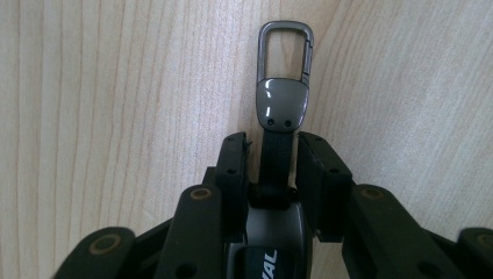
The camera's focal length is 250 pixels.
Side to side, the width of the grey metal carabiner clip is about 0.02 m.
